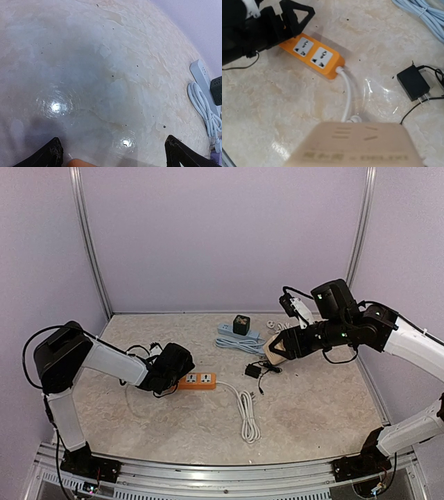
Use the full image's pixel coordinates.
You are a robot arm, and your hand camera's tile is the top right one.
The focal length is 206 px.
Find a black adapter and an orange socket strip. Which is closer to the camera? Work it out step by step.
Black adapter: at (412, 84), depth ≈ 32.5 cm
Orange socket strip: at (312, 53), depth ≈ 38.7 cm
Depths: 32.5 < 38.7
Closer to the camera: black adapter
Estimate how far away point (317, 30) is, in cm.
44.5
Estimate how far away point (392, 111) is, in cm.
34.2
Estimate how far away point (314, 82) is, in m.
0.400
